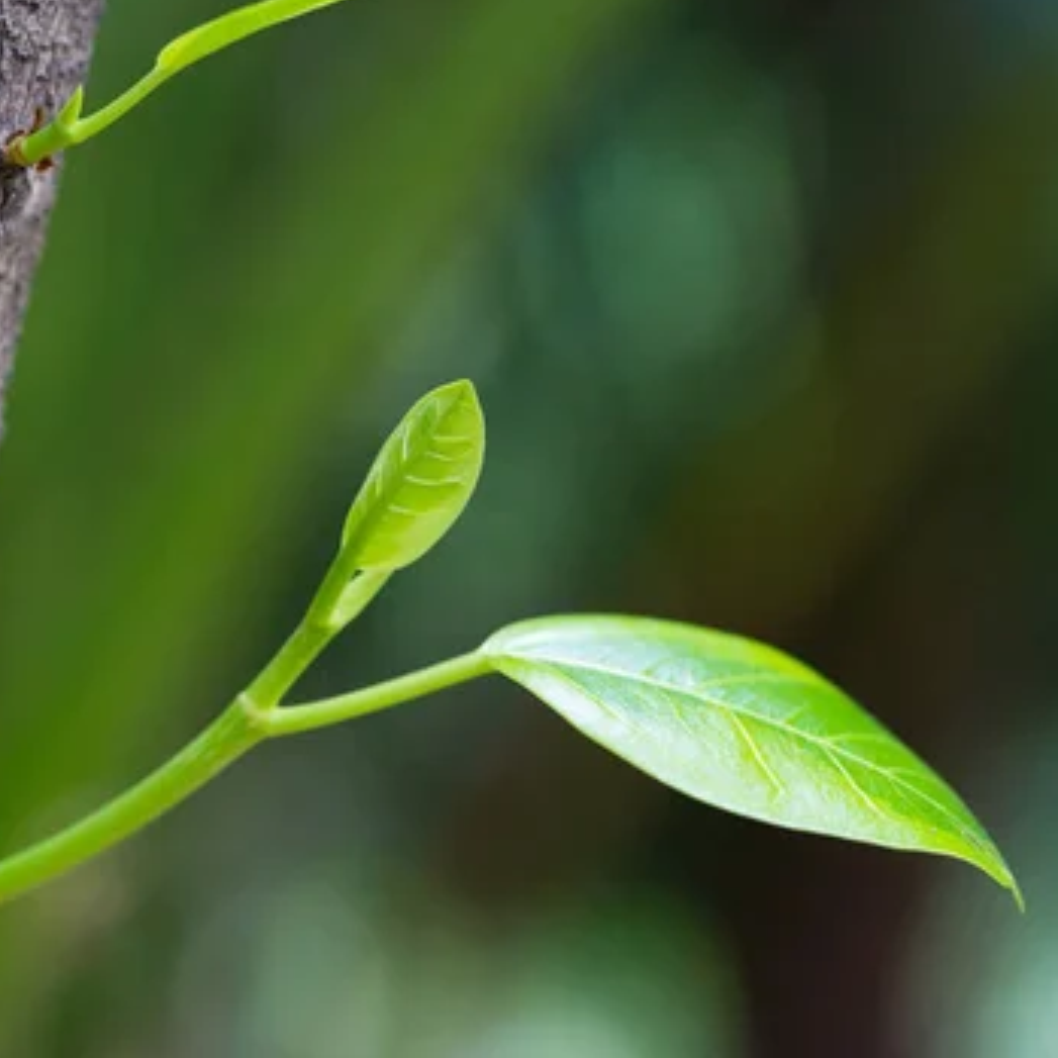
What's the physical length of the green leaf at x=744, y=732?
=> 6.5 cm.
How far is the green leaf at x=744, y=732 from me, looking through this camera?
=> 30.7 cm.
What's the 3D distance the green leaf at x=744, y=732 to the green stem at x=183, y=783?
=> 6.2 cm.
